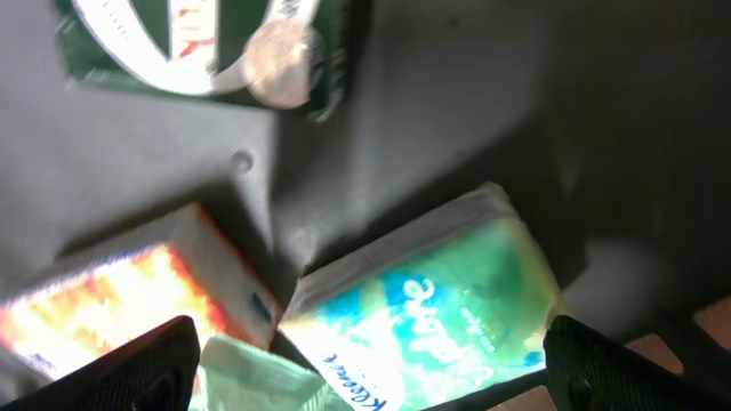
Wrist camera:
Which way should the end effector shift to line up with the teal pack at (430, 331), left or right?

Right.

